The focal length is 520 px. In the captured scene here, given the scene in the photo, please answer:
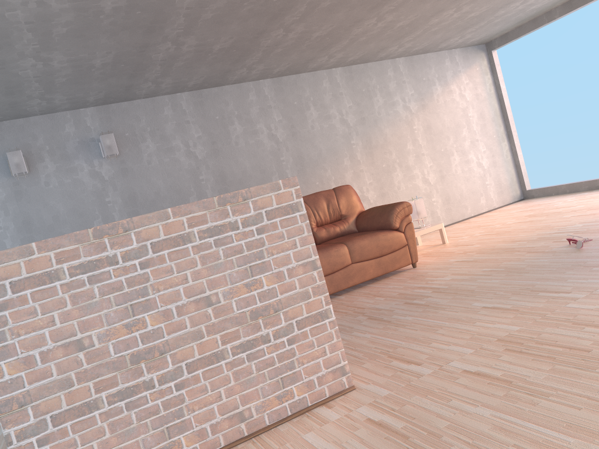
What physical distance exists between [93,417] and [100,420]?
3 centimetres

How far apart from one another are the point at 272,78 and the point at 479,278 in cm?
375

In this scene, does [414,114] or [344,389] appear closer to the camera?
[344,389]

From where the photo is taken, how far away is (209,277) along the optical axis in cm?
223

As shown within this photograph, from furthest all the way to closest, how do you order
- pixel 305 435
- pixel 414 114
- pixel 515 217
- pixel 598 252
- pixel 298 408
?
pixel 414 114 > pixel 515 217 > pixel 598 252 > pixel 298 408 > pixel 305 435

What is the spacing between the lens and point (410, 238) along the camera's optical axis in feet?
16.4

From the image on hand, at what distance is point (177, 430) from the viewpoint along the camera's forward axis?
6.99ft

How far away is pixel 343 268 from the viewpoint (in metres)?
4.69

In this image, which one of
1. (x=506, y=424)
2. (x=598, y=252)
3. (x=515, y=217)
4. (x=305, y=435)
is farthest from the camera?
(x=515, y=217)

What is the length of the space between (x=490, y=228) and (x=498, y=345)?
3.92 metres

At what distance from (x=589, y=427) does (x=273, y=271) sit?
52.3 inches

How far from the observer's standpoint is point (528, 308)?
9.71ft

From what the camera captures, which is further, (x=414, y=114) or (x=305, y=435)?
(x=414, y=114)

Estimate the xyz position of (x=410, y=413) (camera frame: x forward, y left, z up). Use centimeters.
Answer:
(209, -45, -76)

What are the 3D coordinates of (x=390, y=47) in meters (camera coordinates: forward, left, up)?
(6.52, -1.14, 2.22)

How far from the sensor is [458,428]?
6.15ft

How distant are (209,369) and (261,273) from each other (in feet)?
1.53

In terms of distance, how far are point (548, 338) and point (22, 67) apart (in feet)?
13.2

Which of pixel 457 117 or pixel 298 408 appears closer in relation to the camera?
pixel 298 408

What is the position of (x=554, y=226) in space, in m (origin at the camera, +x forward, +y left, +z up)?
(5.20, -2.56, -0.02)

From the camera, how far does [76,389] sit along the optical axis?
199cm

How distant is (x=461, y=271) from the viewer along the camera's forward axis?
4.34m

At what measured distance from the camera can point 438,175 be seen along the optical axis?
7406 millimetres
